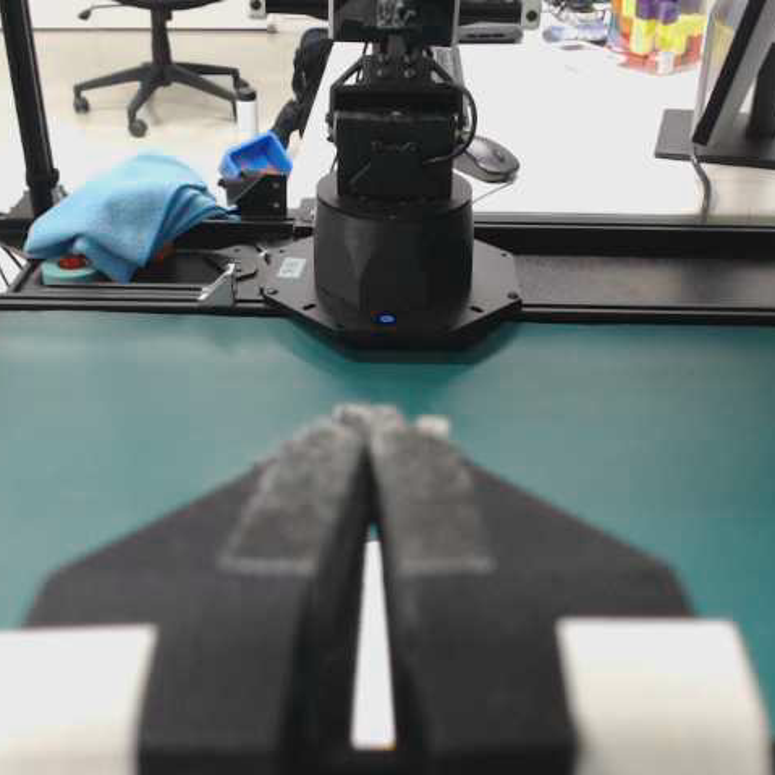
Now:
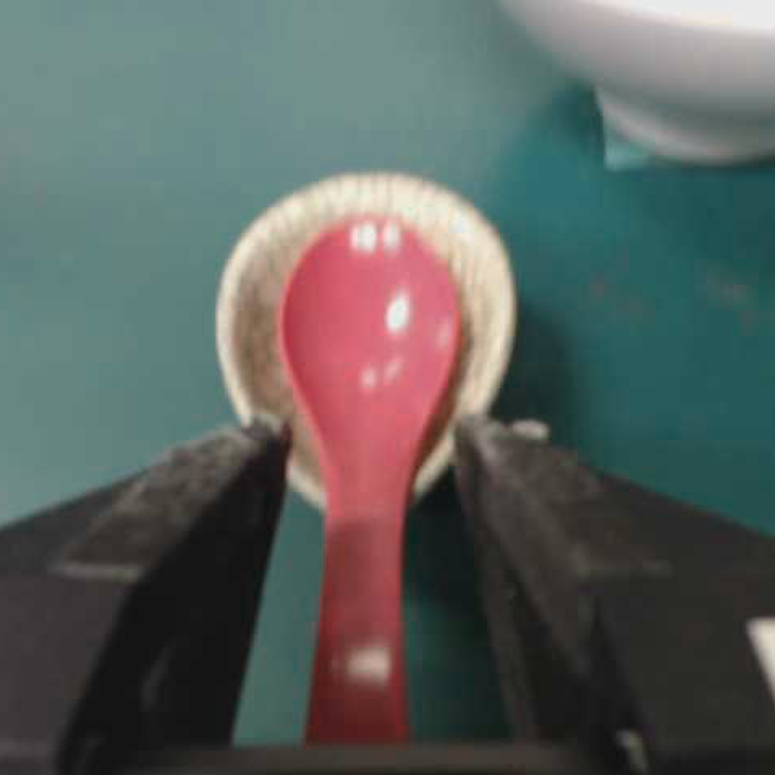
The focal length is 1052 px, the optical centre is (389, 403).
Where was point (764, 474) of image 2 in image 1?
out of view
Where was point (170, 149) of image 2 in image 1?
out of view
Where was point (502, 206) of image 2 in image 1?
out of view
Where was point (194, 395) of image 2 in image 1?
out of view
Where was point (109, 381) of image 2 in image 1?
out of view
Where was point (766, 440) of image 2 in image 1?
out of view
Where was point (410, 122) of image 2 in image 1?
out of view
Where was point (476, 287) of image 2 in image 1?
out of view
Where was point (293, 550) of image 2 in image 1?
out of view
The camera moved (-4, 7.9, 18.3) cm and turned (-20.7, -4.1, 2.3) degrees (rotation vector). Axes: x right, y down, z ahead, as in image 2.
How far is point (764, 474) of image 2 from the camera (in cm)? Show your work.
In image 1: out of view, so can't triangulate
Estimated depth ~ 22.0 cm
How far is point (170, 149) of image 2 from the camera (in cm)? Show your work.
In image 1: out of view, so can't triangulate
Estimated depth ~ 29.7 cm
